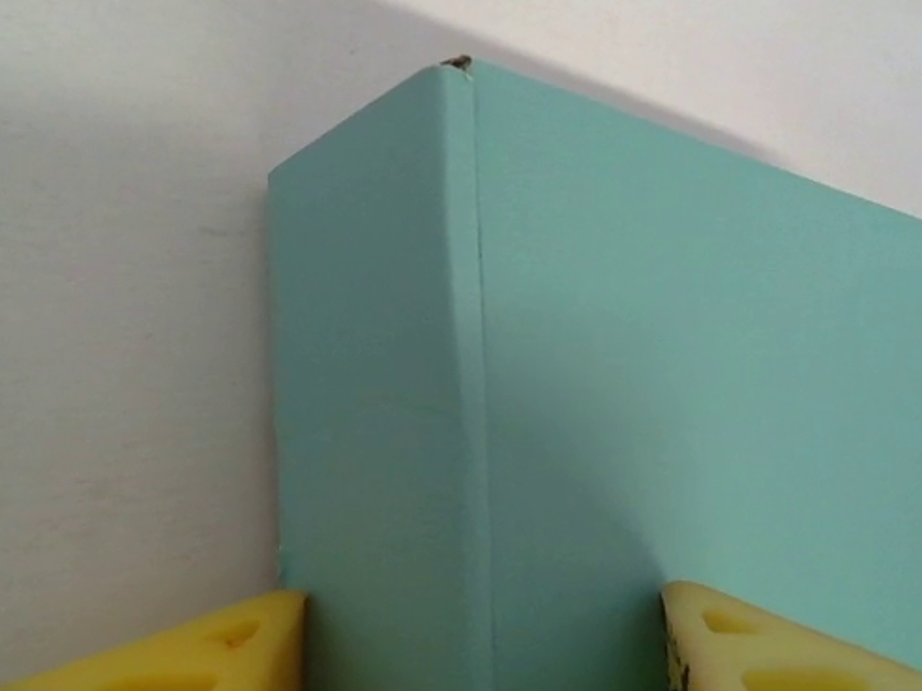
Prompt: Hey, is the hand aimed at the teal box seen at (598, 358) to within about 18 millimeters? Format: JSON
Response: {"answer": false}

Prompt: how much further does the gripper need to advance to be level with the teal box
[mm] Format: JSON
Response: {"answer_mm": 9}

